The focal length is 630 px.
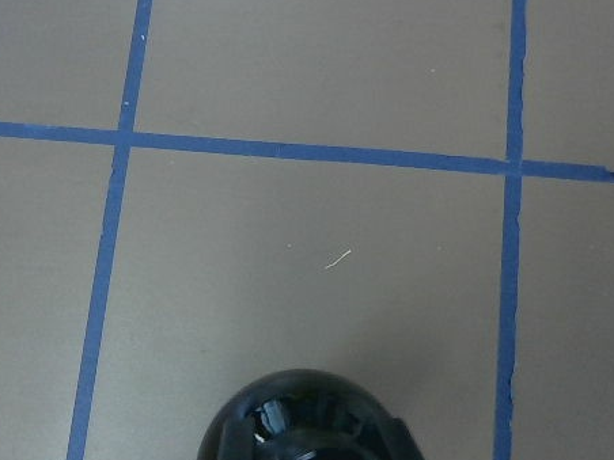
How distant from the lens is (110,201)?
38.6cm

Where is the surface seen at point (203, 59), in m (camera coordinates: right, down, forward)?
(-0.067, -0.111, 0.403)

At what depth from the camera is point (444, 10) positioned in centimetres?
40.9

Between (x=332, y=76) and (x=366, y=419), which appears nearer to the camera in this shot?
(x=366, y=419)

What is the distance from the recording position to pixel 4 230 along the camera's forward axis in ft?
1.256

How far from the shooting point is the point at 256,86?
40.0 cm

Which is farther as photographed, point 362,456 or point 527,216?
point 527,216

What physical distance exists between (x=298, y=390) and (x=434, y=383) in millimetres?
199

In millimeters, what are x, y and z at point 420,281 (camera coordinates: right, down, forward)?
(67, 31, 377)

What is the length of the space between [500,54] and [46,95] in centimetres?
29.1

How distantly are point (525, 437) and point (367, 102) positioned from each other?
0.218 metres

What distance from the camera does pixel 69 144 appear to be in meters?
0.393

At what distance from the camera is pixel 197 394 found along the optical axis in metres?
0.365

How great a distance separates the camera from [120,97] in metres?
0.399

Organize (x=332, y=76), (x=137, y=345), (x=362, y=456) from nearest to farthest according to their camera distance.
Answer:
1. (x=362, y=456)
2. (x=137, y=345)
3. (x=332, y=76)

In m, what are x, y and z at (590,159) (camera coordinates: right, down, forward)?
(0.171, -0.043, 0.391)

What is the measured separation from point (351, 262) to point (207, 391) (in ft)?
0.375

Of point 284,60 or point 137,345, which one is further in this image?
point 284,60

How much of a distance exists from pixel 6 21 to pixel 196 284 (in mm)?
221

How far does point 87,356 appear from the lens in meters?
0.369

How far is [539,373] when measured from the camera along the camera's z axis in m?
0.368

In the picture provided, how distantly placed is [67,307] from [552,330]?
28.7cm

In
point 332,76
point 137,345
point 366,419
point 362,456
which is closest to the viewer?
point 362,456
